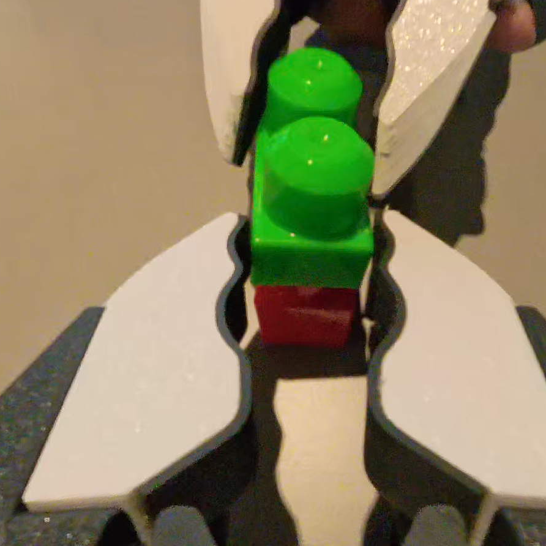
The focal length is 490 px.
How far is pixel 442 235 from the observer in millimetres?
201

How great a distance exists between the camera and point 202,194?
0.718 ft

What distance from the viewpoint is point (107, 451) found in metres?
0.071

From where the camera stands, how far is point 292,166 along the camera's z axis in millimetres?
107

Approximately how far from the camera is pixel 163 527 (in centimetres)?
6.1

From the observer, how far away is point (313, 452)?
0.547 ft
